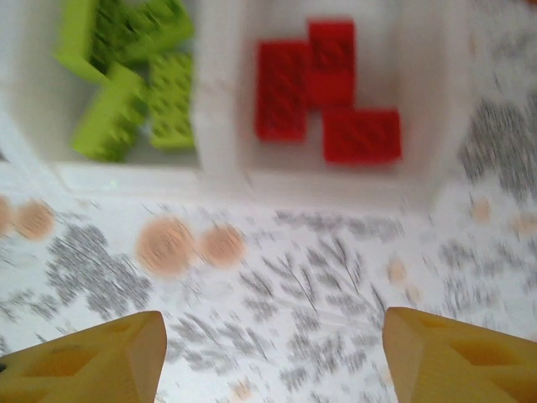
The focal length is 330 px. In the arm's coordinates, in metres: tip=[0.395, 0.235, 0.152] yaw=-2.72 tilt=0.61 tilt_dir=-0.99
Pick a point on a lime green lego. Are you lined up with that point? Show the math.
Lime green lego: at (170, 70)
Spot straight below the gripper: (294, 284)
Error right in the image ~ -0.078 m
Error up in the image ~ 0.146 m
Image right, in the arm's axes = (cos(yaw), sin(yaw)) = (cos(-2.72), sin(-2.72)) = (-0.912, -0.409)
Image up, in the arm's axes = (-sin(yaw), cos(yaw)) = (0.409, -0.912)
Move = error right * image right + error up * image up = -0.078 * (-0.912, -0.409) + 0.146 * (0.409, -0.912) = (0.131, -0.101) m
Goal = tip + move = (0.395, 0.235) + (0.131, -0.101) = (0.526, 0.134) m
Length of the move = sqrt(0.131**2 + (-0.101)**2) = 0.165 m
Lined up (within 0.02 m)? 0.165 >= 0.02, so no
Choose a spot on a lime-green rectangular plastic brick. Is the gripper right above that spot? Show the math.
Lime-green rectangular plastic brick: at (106, 130)
Spot straight below the gripper: (294, 284)
Error right in the image ~ -0.117 m
Error up in the image ~ 0.102 m
Image right, in the arm's axes = (cos(yaw), sin(yaw)) = (cos(-2.72), sin(-2.72)) = (-0.912, -0.409)
Image up, in the arm's axes = (-sin(yaw), cos(yaw)) = (0.409, -0.912)
Move = error right * image right + error up * image up = -0.117 * (-0.912, -0.409) + 0.102 * (0.409, -0.912) = (0.148, -0.045) m
Goal = tip + move = (0.395, 0.235) + (0.148, -0.045) = (0.543, 0.190) m
Length of the move = sqrt(0.148**2 + (-0.045)**2) = 0.155 m
Lined up (within 0.02 m)? 0.155 >= 0.02, so no
